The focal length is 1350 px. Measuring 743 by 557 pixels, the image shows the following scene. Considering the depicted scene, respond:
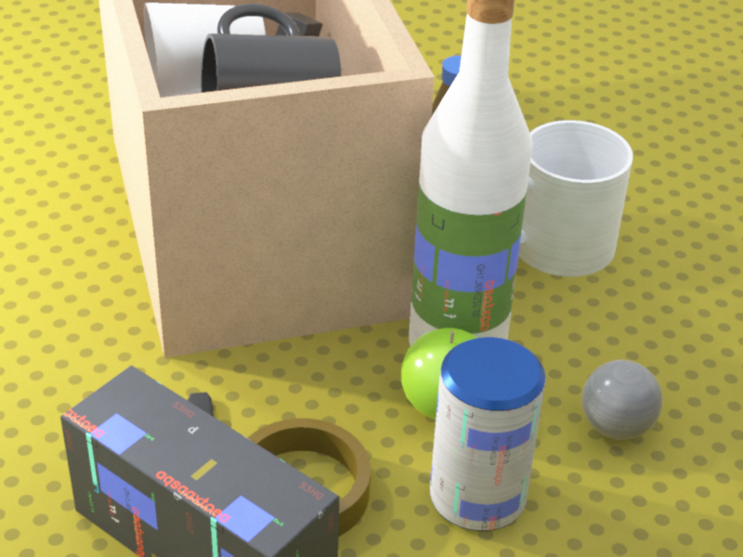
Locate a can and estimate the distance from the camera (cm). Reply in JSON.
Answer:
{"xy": [486, 433], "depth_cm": 84.0}

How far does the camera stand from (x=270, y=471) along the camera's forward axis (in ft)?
2.686

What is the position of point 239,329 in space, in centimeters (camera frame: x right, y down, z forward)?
(-10.0, 3.8, 102.7)

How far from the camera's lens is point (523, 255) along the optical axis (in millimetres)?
1126

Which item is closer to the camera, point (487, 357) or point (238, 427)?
point (487, 357)

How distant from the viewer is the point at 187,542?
2.706ft

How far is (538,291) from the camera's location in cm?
109.8

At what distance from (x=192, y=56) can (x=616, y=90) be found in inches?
18.81

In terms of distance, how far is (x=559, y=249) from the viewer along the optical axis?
109.8 centimetres

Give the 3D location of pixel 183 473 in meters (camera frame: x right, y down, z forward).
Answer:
(-0.113, 0.118, 0.815)

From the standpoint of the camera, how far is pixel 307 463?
37.27 inches

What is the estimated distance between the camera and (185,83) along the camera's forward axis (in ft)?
3.490

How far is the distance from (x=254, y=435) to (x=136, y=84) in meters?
0.252

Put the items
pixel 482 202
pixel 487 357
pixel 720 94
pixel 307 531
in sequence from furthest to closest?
pixel 720 94 → pixel 482 202 → pixel 487 357 → pixel 307 531

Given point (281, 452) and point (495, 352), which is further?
point (281, 452)

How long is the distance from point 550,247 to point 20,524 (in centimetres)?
46.8

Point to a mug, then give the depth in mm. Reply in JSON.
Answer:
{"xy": [574, 209], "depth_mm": 1070}

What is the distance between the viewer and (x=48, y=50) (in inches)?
53.69

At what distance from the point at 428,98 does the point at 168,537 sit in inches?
13.57
